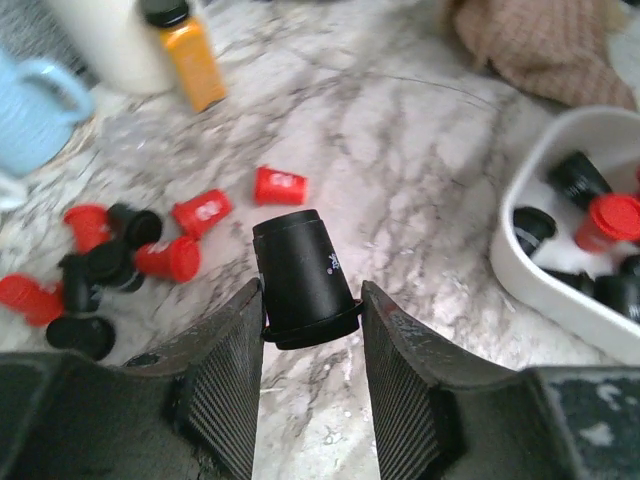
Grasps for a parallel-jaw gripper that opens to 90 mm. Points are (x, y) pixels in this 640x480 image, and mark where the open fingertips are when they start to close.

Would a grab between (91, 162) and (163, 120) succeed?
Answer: Yes

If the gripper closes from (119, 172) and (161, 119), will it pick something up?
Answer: No

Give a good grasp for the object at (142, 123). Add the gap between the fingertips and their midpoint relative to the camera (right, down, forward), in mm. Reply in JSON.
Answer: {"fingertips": [[108, 169], [146, 115]], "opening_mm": 68, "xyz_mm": [-183, -96, 372]}

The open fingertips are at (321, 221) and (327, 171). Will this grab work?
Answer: No

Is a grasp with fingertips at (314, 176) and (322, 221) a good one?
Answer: No

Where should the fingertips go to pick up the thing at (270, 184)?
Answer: [[272, 231], [290, 164]]

